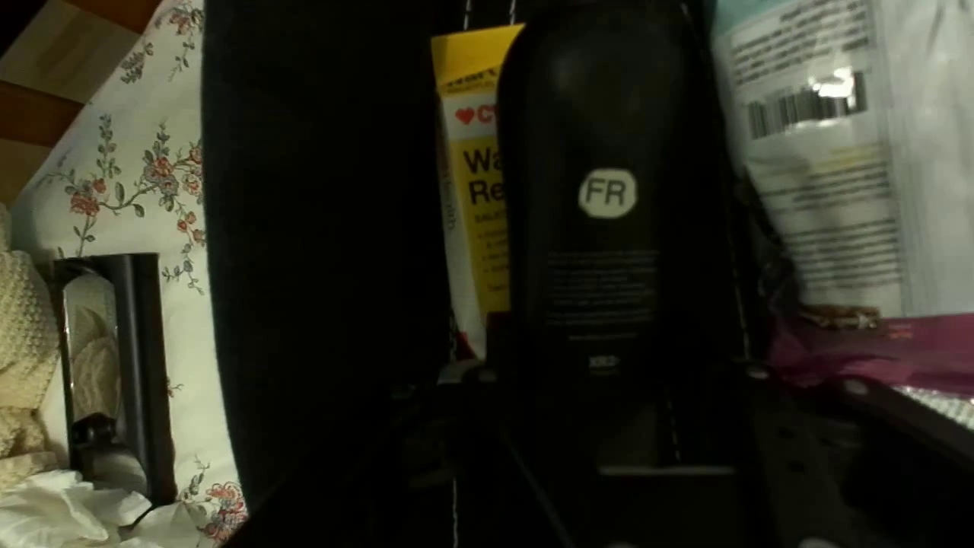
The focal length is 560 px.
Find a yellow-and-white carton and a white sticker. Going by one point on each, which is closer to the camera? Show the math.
Yellow-and-white carton: pixel (473, 205), depth: about 16.2 cm
White sticker: pixel (608, 193), depth: about 13.4 cm
Compare the depths: 13.4 < 16.2
Closer: white sticker
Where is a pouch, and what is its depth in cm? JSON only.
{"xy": [845, 198], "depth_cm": 12.6}
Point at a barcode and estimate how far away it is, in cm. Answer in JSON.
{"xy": [806, 105], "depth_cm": 12.4}
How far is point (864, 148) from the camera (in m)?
0.12
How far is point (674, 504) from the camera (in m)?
0.09
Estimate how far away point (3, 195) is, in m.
0.35
